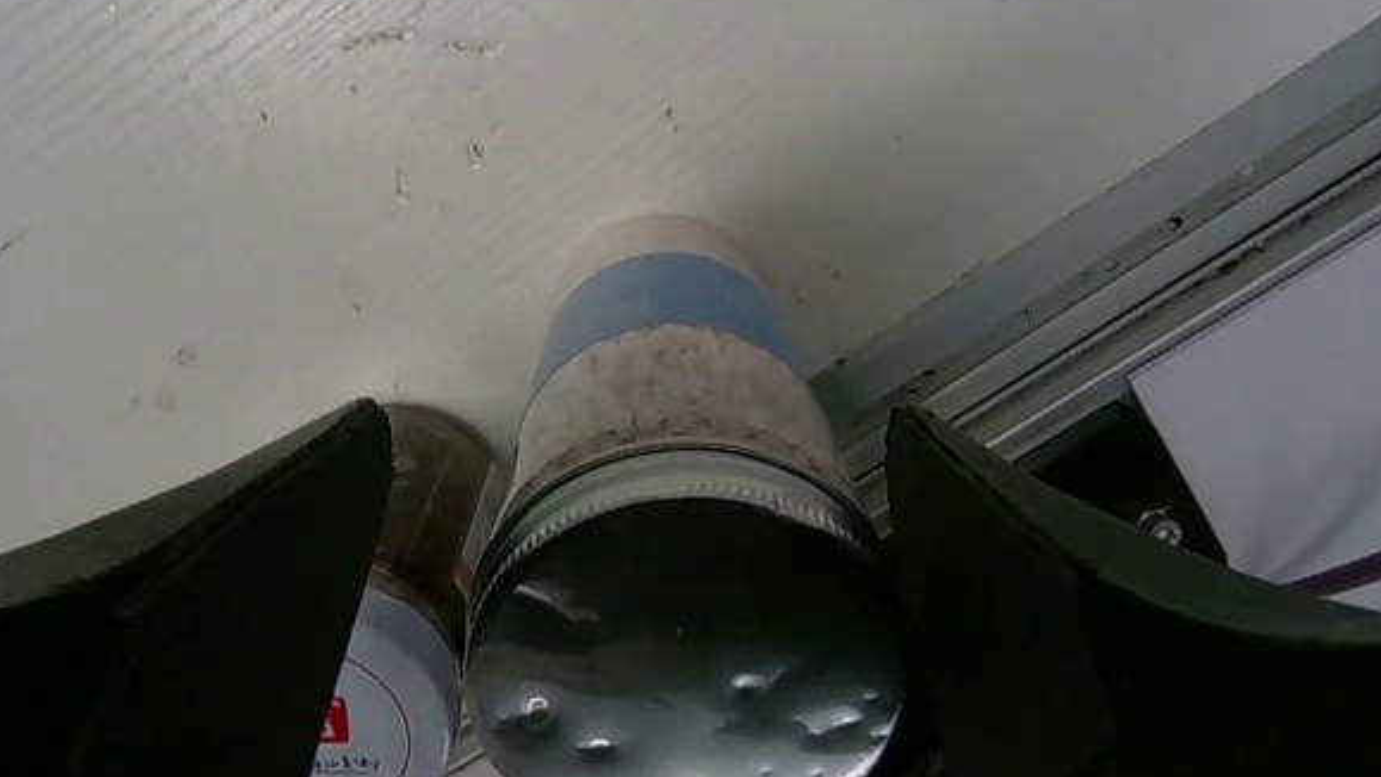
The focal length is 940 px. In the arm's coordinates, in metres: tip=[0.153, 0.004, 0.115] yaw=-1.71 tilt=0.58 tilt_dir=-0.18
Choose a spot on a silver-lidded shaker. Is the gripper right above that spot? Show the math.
Silver-lidded shaker: pixel (688, 618)
Spot straight below the gripper: (638, 425)
Error right in the image ~ 0.007 m
Error up in the image ~ -0.005 m
Image right, in the arm's axes = (cos(yaw), sin(yaw)) = (cos(-1.71), sin(-1.71)) = (-0.139, -0.990)
Image up, in the arm's axes = (-sin(yaw), cos(yaw)) = (0.990, -0.139)
Move = error right * image right + error up * image up = 0.007 * (-0.139, -0.990) + (-0.005) * (0.990, -0.139) = (-0.006, -0.006) m
New position = tip + move = (0.153, 0.004) + (-0.006, -0.006) = (0.147, -0.002) m
Length of the move = sqrt((-0.006)**2 + (-0.006)**2) = 0.008 m
Lined up (within 0.02 m)? 0.008 < 0.02, so yes
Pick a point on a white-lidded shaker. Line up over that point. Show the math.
White-lidded shaker: pixel (380, 716)
Spot straight below the gripper: (638, 425)
Error right in the image ~ -0.051 m
Error up in the image ~ -0.068 m
Image right, in the arm's axes = (cos(yaw), sin(yaw)) = (cos(-1.71), sin(-1.71)) = (-0.139, -0.990)
Image up, in the arm's axes = (-sin(yaw), cos(yaw)) = (0.990, -0.139)
Move = error right * image right + error up * image up = -0.051 * (-0.139, -0.990) + (-0.068) * (0.990, -0.139) = (-0.060, 0.060) m
New position = tip + move = (0.153, 0.004) + (-0.060, 0.060) = (0.093, 0.064) m
Length of the move = sqrt((-0.060)**2 + 0.060**2) = 0.085 m
Lined up before the move (within 0.02 m)? 0.085 >= 0.02, so no
